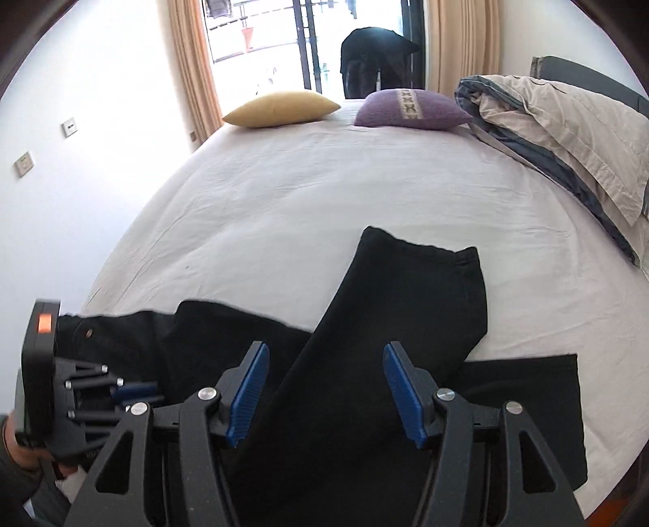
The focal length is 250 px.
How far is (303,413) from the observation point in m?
0.17

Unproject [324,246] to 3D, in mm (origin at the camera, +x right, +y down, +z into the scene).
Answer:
(-1, -46, 344)

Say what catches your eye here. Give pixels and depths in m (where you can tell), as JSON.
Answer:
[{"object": "bed", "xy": [283, 202], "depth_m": 0.423}, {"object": "purple pillow", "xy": [410, 110], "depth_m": 0.701}, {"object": "crumpled beige duvet", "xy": [568, 134]}, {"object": "glass door", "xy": [276, 36]}, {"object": "yellow pillow", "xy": [280, 109], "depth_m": 0.721}]

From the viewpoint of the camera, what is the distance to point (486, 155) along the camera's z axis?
601 millimetres

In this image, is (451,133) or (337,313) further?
(451,133)

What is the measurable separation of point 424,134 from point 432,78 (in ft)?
7.60

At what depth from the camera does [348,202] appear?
413 mm

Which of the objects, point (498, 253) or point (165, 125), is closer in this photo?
point (498, 253)

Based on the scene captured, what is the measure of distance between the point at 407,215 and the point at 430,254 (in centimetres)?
10.9

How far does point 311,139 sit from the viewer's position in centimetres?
65.0

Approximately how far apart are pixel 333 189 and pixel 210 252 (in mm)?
245

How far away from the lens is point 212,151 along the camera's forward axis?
633 millimetres

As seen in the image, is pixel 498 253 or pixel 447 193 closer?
pixel 498 253

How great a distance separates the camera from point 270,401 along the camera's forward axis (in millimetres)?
182

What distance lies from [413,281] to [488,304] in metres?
0.11

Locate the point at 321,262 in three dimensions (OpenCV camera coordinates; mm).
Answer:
(-5, -22, 323)

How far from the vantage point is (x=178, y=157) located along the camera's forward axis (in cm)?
168.6

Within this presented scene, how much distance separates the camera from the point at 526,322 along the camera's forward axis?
24.4cm
